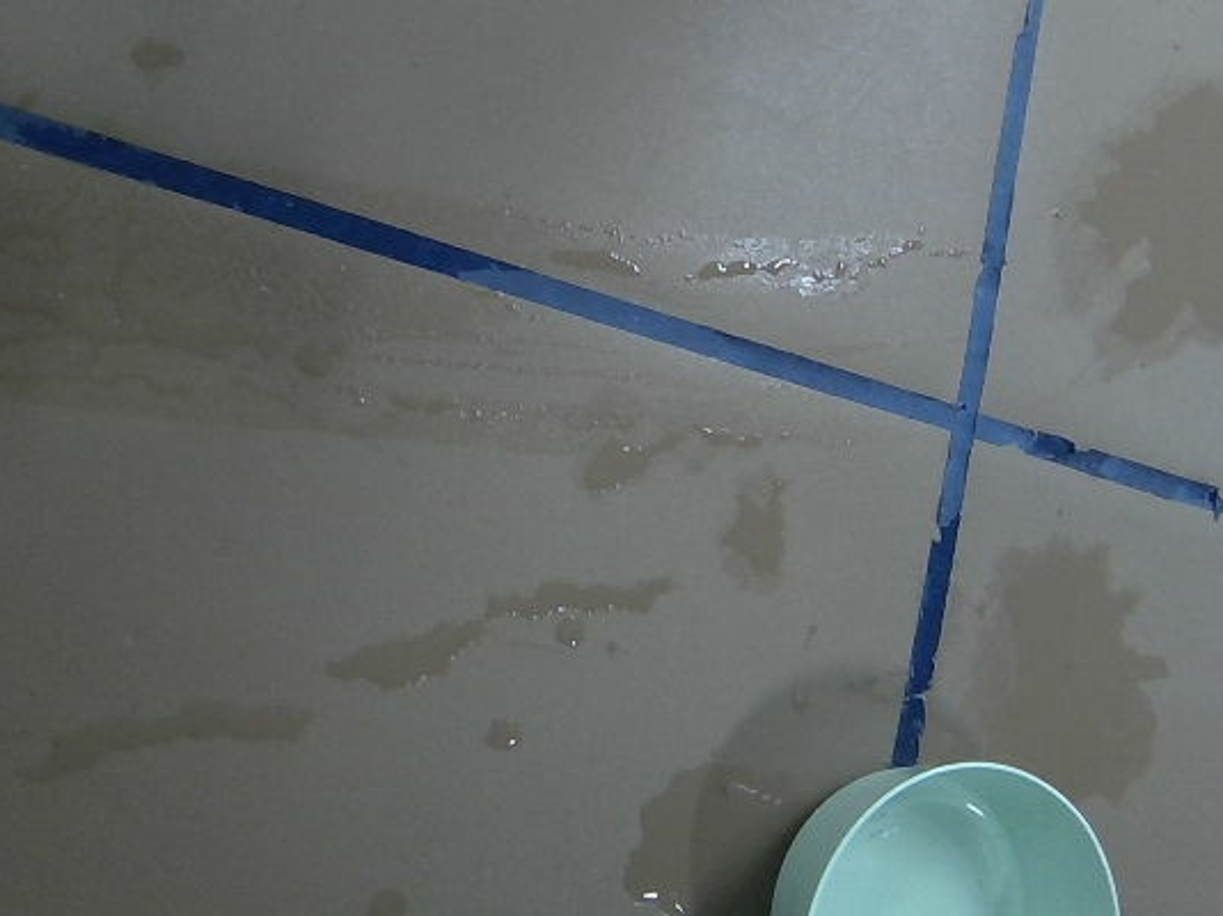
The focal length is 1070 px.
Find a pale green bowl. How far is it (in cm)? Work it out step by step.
Location: (956, 866)
Edges: (784, 866), (1107, 866)
Size in the image = 1107 − 784 = 323 px
Actual size ≈ 10.8 cm
Distance = focal length × actual size ÷ size in the image = 1070 × 10.8 ÷ 323 = 35.8 cm
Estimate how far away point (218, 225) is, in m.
0.318
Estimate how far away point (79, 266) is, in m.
0.305
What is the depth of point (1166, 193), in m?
0.442
